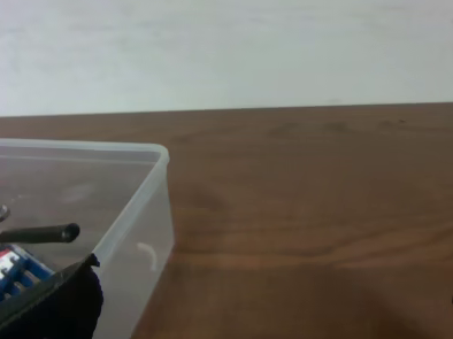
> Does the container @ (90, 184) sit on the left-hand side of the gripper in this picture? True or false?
True.
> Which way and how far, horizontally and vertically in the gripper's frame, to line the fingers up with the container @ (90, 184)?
Left by 16.6 centimeters; down by 9.0 centimeters.
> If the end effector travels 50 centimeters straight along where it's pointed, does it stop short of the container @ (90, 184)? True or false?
False.
